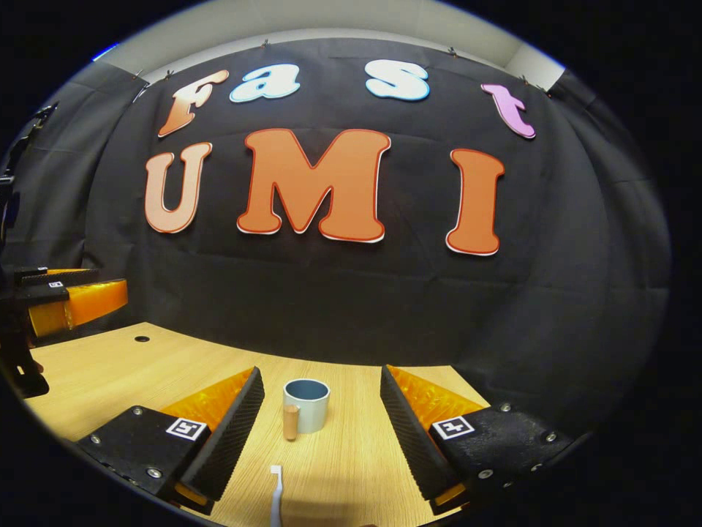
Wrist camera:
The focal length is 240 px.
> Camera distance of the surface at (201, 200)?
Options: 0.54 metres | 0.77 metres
0.54 metres
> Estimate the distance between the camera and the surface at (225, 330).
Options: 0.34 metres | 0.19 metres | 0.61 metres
0.61 metres
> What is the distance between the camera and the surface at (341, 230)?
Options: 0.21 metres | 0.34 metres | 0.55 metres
0.55 metres
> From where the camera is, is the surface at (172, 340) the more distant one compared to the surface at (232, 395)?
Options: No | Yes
Yes
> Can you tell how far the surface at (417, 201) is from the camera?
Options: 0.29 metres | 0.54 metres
0.54 metres
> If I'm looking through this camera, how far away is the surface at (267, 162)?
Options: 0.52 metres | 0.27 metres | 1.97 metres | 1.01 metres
0.52 metres
